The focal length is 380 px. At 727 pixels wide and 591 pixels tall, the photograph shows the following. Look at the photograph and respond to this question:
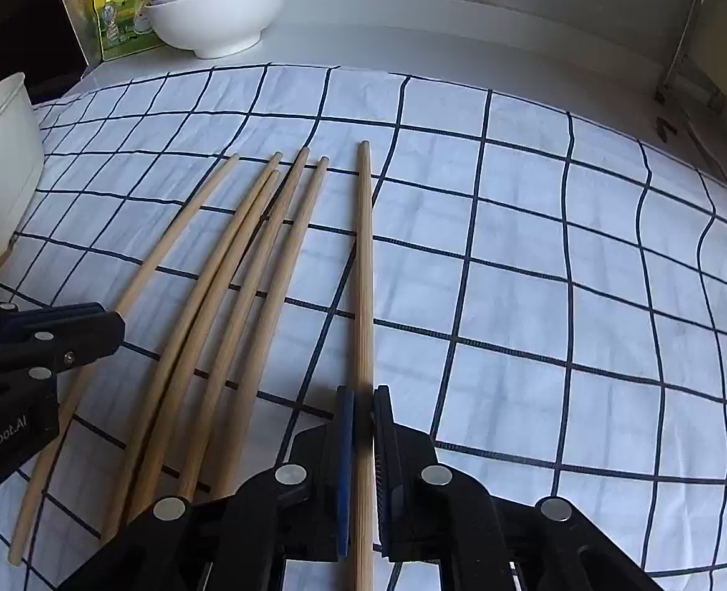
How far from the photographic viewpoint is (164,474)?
11.1 centimetres

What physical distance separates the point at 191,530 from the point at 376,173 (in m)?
0.172

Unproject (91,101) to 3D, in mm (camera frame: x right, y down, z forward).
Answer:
(-245, -180, 250)

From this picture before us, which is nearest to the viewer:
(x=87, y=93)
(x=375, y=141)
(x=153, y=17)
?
(x=375, y=141)

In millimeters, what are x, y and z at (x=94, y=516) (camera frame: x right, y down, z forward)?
(-103, 83, 101)

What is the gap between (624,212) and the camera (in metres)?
0.169

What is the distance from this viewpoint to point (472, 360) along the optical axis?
0.134 meters

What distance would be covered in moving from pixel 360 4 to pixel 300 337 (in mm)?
351

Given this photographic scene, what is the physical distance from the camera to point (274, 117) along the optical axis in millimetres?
211

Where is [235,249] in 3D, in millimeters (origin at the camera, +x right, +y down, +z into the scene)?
(-55, -20, 159)

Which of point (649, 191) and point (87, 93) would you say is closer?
point (649, 191)

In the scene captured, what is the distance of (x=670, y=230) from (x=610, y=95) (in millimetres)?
186

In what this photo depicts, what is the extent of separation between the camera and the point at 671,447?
0.108 m

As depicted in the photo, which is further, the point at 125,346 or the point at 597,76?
the point at 597,76

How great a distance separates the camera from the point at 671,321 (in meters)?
0.138

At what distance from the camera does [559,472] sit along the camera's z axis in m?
0.110

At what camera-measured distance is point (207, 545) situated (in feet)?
0.196

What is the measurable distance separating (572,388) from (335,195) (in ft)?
0.440

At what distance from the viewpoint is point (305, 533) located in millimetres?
65

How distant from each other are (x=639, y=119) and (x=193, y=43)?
1.293 ft

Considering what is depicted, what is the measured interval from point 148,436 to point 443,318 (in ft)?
0.395

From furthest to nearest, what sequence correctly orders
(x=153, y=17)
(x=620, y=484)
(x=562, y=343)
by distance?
(x=153, y=17) > (x=562, y=343) > (x=620, y=484)

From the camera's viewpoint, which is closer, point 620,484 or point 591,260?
point 620,484
